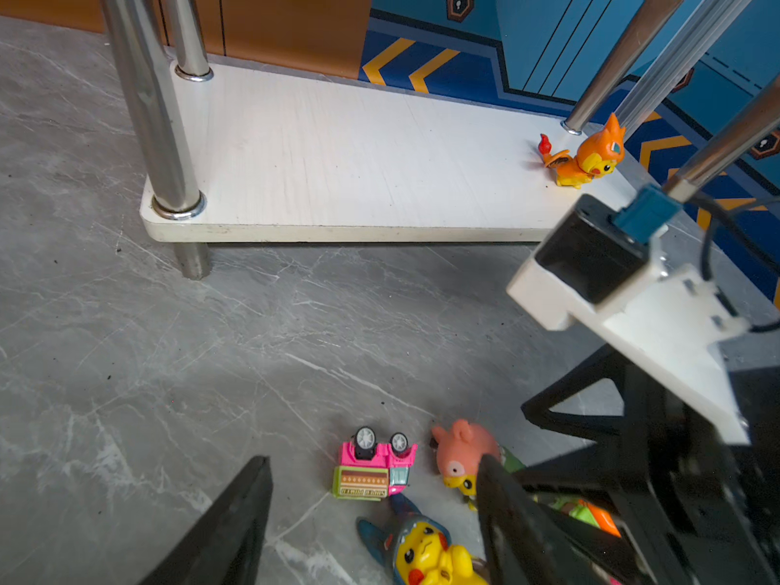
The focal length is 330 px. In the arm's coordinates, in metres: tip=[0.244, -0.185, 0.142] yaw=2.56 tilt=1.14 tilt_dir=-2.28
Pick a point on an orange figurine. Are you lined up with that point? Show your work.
Orange figurine: pixel (601, 151)
Where the gripper would land, going straight down: (310, 517)
Gap right in the image ~ 0.227 m
Gap up in the image ~ 0.262 m
Image right, in the arm's axes = (cos(yaw), sin(yaw)) = (cos(2.56), sin(2.56)) = (-0.836, 0.549)
Image up, in the arm's axes = (-sin(yaw), cos(yaw)) = (-0.549, -0.836)
Move = gap right * image right + gap up * image up = 0.227 * (-0.836, 0.549) + 0.262 * (-0.549, -0.836) = (-0.334, -0.094) m
Goal = tip + move = (0.244, -0.185) + (-0.334, -0.094) = (-0.090, -0.279) m
Length of the move = sqrt((-0.334)**2 + (-0.094)**2) = 0.347 m
Lined up (within 0.02 m)? 0.347 >= 0.02, so no
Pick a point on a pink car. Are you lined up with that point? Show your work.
Pink car: pixel (371, 474)
Where the gripper would land, going straight down: (310, 517)
Gap right in the image ~ 0.030 m
Gap up in the image ~ 0.018 m
Image right, in the arm's axes = (cos(yaw), sin(yaw)) = (cos(2.56), sin(2.56)) = (-0.836, 0.549)
Image up, in the arm's axes = (-sin(yaw), cos(yaw)) = (-0.549, -0.836)
Move = gap right * image right + gap up * image up = 0.030 * (-0.836, 0.549) + 0.018 * (-0.549, -0.836) = (-0.035, 0.001) m
Goal = tip + move = (0.244, -0.185) + (-0.035, 0.001) = (0.209, -0.184) m
Length of the move = sqrt((-0.035)**2 + 0.001**2) = 0.035 m
Lined up (within 0.02 m)? 0.035 >= 0.02, so no
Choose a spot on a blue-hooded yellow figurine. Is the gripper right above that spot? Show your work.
Blue-hooded yellow figurine: pixel (413, 549)
Where the gripper would land, going straight down: (310, 517)
Gap right in the image ~ 0.050 m
Gap up in the image ~ -0.015 m
Image right, in the arm's axes = (cos(yaw), sin(yaw)) = (cos(2.56), sin(2.56)) = (-0.836, 0.549)
Image up, in the arm's axes = (-sin(yaw), cos(yaw)) = (-0.549, -0.836)
Move = gap right * image right + gap up * image up = 0.050 * (-0.836, 0.549) + (-0.015) * (-0.549, -0.836) = (-0.034, 0.040) m
Goal = tip + move = (0.244, -0.185) + (-0.034, 0.040) = (0.210, -0.145) m
Length of the move = sqrt((-0.034)**2 + 0.040**2) = 0.052 m
Lined up (within 0.02 m)? 0.052 >= 0.02, so no
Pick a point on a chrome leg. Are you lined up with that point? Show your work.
Chrome leg: pixel (192, 252)
Where the gripper would land, going straight down: (310, 517)
Gap right in the image ~ -0.104 m
Gap up in the image ~ 0.145 m
Image right, in the arm's axes = (cos(yaw), sin(yaw)) = (cos(2.56), sin(2.56)) = (-0.836, 0.549)
Image up, in the arm's axes = (-sin(yaw), cos(yaw)) = (-0.549, -0.836)
Move = gap right * image right + gap up * image up = -0.104 * (-0.836, 0.549) + 0.145 * (-0.549, -0.836) = (0.007, -0.178) m
Goal = tip + move = (0.244, -0.185) + (0.007, -0.178) = (0.251, -0.363) m
Length of the move = sqrt(0.007**2 + (-0.178)**2) = 0.178 m
Lined up (within 0.02 m)? 0.178 >= 0.02, so no
